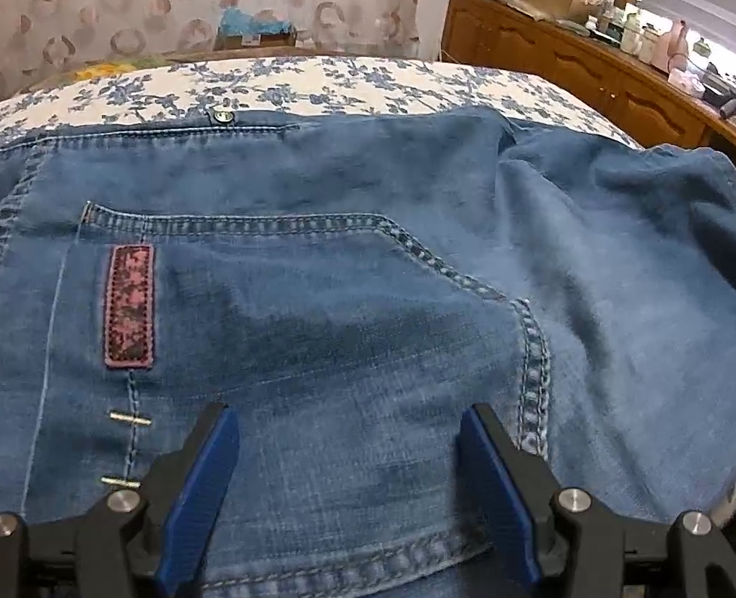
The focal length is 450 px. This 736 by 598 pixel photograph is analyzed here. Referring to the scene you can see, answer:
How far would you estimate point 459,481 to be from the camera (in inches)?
4.17

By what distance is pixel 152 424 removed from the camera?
0.353ft

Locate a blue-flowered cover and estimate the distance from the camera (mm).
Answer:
[283,80], 345 mm

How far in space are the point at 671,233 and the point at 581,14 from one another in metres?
1.77

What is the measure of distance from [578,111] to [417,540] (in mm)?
491

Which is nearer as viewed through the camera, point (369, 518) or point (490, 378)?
point (369, 518)

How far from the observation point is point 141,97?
11.80 inches

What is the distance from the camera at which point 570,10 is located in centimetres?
139.6

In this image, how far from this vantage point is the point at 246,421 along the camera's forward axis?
11.3cm

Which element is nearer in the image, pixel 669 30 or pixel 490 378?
pixel 490 378

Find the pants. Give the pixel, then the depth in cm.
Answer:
(283, 289), 13.8 cm

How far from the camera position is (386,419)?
11.7cm

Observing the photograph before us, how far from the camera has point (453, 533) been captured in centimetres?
9.6

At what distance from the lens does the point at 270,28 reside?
1664 millimetres

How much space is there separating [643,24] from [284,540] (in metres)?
2.12

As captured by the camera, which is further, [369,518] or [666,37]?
[666,37]

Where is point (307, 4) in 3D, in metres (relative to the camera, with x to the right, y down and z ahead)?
(-0.271, -1.377, 1.736)

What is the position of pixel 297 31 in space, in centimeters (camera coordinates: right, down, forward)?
(-32.1, -125.2, 179.1)

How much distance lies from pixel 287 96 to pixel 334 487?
305 mm
